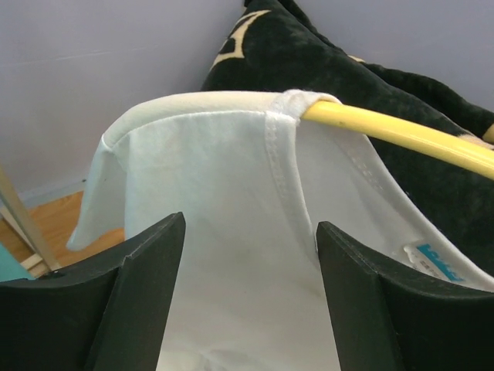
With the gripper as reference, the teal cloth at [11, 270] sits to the left.
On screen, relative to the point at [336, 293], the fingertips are higher.
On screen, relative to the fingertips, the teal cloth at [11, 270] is lower.
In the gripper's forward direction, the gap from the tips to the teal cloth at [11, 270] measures 0.07 m.
